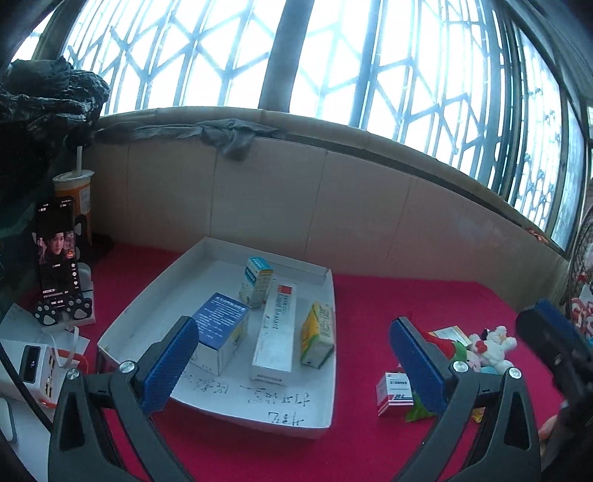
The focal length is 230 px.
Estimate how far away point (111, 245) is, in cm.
36.8
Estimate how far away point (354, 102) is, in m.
0.495
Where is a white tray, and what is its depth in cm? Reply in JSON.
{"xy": [148, 293], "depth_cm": 26.3}
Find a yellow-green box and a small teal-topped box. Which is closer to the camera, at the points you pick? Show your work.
Yellow-green box: at (319, 334), depth ≈ 24.9 cm
Small teal-topped box: at (258, 282), depth ≈ 31.5 cm
Compare the depths: 24.9 < 31.5
Answer: yellow-green box
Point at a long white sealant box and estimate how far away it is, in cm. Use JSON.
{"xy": [276, 334], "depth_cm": 26.6}
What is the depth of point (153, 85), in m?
0.441
